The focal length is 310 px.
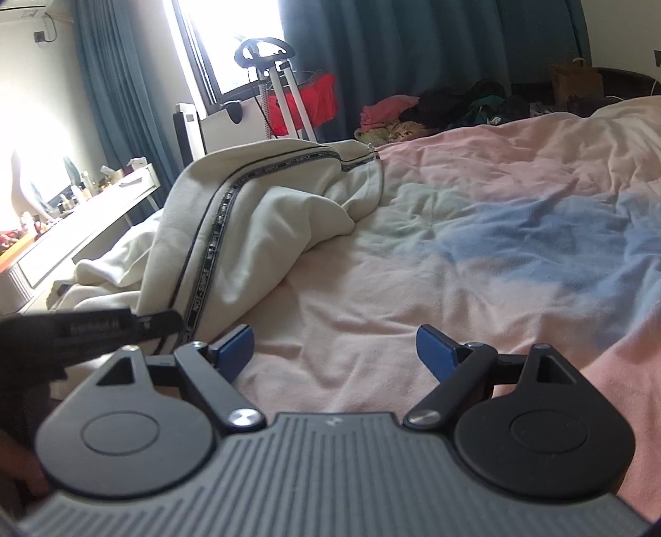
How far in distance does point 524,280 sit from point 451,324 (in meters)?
0.076

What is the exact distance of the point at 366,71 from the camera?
1.338 meters

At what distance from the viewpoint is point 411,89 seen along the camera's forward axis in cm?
138.7

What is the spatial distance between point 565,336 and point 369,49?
5.213 ft

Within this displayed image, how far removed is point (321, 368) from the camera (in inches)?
8.21

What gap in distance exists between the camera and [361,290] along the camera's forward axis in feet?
0.871

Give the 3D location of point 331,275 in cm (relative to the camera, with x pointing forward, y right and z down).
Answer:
(29.1, -0.6, 1.5)

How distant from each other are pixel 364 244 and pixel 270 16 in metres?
1.765

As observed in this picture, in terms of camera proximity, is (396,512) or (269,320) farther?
(269,320)

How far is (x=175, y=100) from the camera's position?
1573 millimetres

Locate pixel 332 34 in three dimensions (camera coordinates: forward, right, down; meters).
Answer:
(1.262, -0.025, -1.144)

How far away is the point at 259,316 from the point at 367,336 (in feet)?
0.349

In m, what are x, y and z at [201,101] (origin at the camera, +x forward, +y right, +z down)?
(1.627, -0.856, -0.999)

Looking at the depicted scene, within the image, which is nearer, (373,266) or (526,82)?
(373,266)

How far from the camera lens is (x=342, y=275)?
0.287m

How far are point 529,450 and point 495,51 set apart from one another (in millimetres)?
1721

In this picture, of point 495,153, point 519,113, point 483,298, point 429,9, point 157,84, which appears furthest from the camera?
point 157,84

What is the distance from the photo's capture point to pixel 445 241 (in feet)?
0.940

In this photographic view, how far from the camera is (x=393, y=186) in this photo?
0.406 metres

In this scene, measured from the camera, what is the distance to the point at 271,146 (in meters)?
0.407

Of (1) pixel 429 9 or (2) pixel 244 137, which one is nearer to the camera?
(1) pixel 429 9

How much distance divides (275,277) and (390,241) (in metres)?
0.119

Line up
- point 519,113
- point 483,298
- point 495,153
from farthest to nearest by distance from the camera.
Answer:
1. point 519,113
2. point 495,153
3. point 483,298
